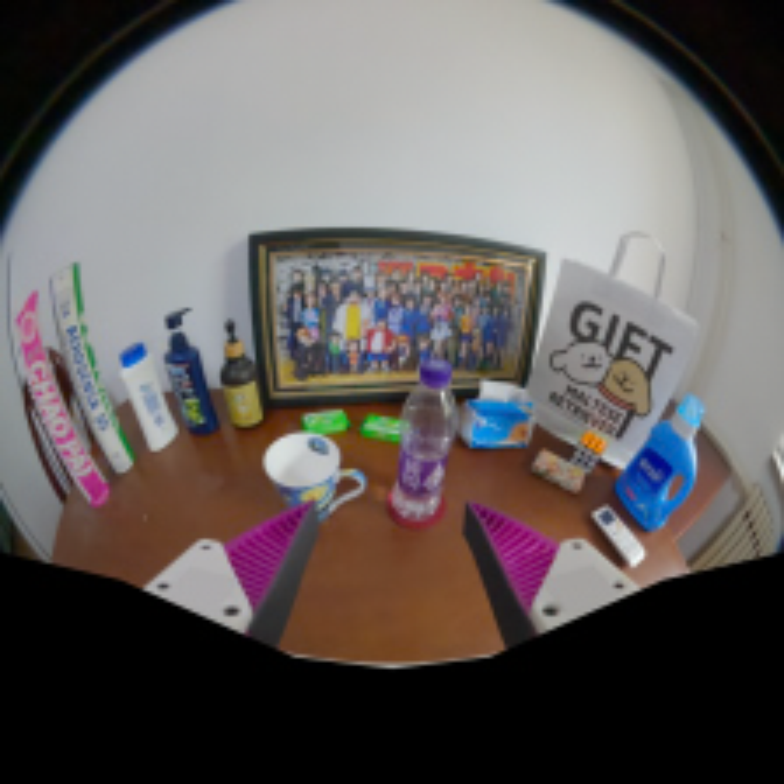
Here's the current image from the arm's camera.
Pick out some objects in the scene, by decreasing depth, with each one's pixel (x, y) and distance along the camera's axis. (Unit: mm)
1. framed group photo: [355, 313], 560 mm
2. green small packet: [330, 421], 545 mm
3. green small packet: [386, 428], 537 mm
4. blue tissue pack: [491, 421], 527 mm
5. yellow black pump bottle: [239, 379], 475 mm
6. white gift bag: [610, 355], 451 mm
7. dark blue pump bottle: [183, 365], 420 mm
8. white blue mug: [306, 467], 395 mm
9. white bottle with blue cap: [138, 376], 374 mm
10. white remote control: [617, 533], 349 mm
11. plastic bottle with purple cap: [428, 414], 299 mm

